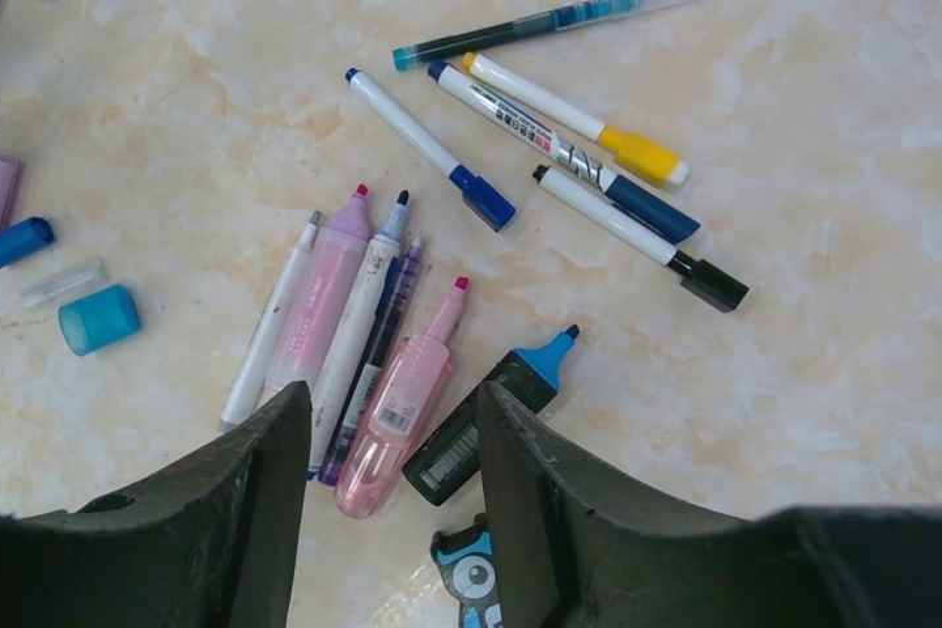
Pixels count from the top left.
[INFO] the dark blue cap at (x=26, y=238) left-right offset: 0.18 m left
[INFO] distance from fingertips to the white pen at (x=245, y=391): 0.13 m
[INFO] fingertip plane to the dark blue cap at (x=26, y=238): 0.13 m
